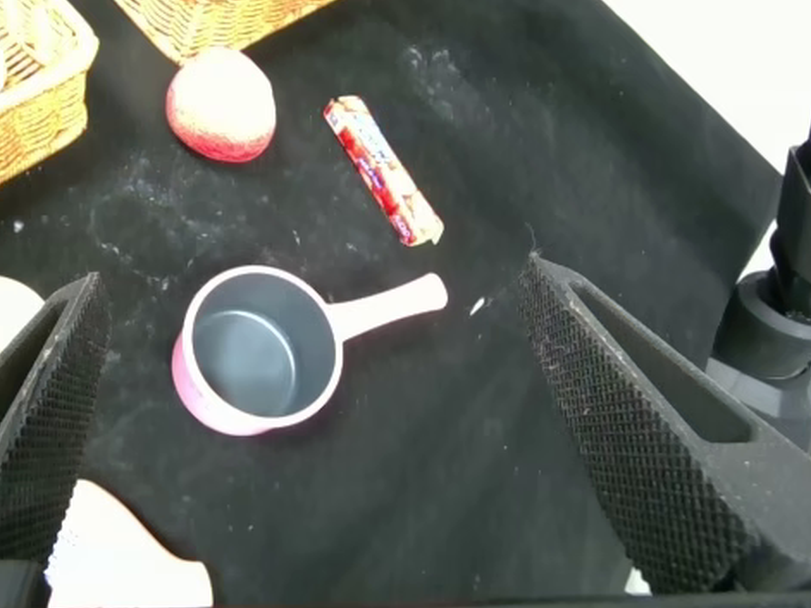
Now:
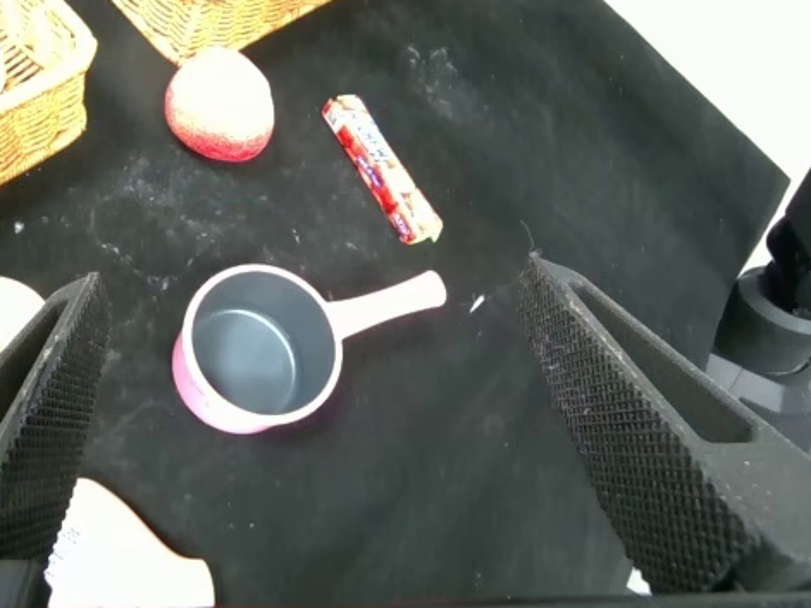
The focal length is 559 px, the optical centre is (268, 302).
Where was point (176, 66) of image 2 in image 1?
[178, 65]
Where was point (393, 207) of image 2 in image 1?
[394, 209]
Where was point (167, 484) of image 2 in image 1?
[166, 486]
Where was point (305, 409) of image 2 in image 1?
[305, 411]
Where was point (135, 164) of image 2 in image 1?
[135, 164]
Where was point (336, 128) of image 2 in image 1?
[338, 129]
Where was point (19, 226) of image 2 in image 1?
[19, 225]
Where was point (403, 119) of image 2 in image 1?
[405, 121]
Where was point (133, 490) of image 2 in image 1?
[132, 491]
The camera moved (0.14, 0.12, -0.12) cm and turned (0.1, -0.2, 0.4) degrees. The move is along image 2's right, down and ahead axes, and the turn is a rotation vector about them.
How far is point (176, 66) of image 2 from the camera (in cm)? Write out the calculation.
In image 1: (178, 65)
Lens distortion: small
Corrected for the turn = (178, 65) rotated by (-0.1, 0.2, -0.4) degrees = (178, 67)
Parallax in x = 178 − 176 = 2 px, too small to triangulate
Depth by eye ≈ 41.1 cm
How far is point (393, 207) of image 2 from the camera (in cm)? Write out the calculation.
In image 1: (394, 209)
Lens distortion: small
Corrected for the turn = (394, 209) rotated by (-0.1, 0.2, -0.4) degrees = (395, 209)
Parallax in x = 395 − 393 = 2 px, too small to triangulate
Depth by eye ≈ 41.6 cm
